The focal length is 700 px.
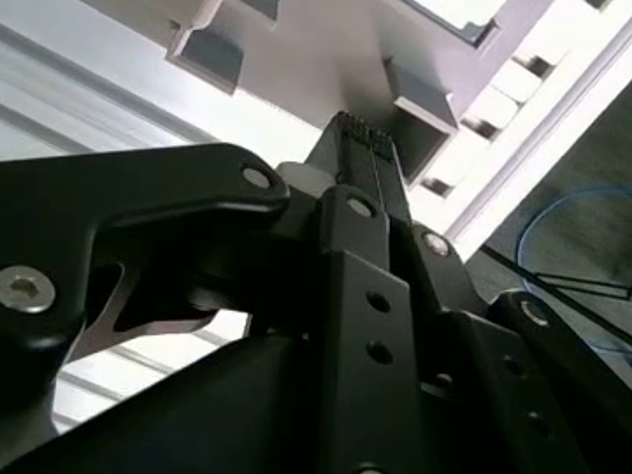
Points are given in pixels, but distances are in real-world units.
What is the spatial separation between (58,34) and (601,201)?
126.6 cm

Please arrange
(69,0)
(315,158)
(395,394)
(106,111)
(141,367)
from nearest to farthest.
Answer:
1. (395,394)
2. (315,158)
3. (69,0)
4. (106,111)
5. (141,367)

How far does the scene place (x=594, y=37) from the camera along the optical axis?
32.9cm

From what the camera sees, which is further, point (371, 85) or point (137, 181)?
point (371, 85)

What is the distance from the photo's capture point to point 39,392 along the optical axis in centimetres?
7.5

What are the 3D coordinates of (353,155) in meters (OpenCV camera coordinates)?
(0.008, -0.018, 0.153)

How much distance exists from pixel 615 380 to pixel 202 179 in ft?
0.24

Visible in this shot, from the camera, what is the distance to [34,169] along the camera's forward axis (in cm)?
9.1

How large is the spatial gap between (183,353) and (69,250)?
368 mm

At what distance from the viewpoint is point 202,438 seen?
0.235 feet

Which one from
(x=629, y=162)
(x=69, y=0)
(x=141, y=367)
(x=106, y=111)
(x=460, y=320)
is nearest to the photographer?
(x=460, y=320)

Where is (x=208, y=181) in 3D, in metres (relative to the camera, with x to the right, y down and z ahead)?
(-0.017, -0.009, 0.107)

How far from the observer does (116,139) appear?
353mm

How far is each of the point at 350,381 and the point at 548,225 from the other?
1.42 m

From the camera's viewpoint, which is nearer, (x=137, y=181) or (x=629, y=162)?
(x=137, y=181)

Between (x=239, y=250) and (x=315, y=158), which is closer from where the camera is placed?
(x=239, y=250)

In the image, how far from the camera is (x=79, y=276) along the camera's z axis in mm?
79

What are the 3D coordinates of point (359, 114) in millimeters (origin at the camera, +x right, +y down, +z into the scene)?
(21, -60, 342)

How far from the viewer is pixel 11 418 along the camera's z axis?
7.3 centimetres

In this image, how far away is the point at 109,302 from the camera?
9.9cm

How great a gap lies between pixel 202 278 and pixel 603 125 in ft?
4.32

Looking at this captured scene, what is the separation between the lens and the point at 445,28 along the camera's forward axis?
0.31 metres

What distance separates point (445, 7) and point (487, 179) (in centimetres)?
10.6
